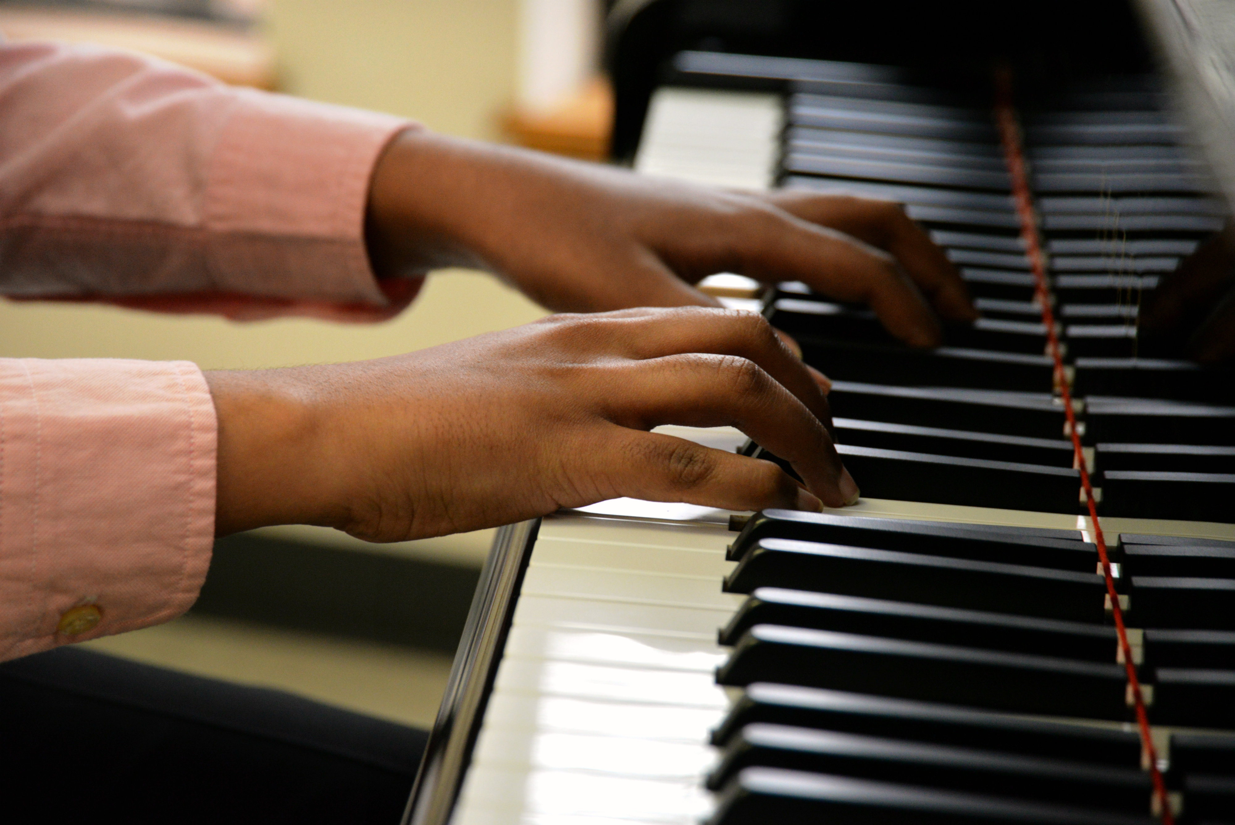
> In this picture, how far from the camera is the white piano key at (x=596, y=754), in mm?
358 mm
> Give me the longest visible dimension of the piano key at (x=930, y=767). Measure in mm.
90 mm
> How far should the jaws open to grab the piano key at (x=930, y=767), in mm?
9 mm
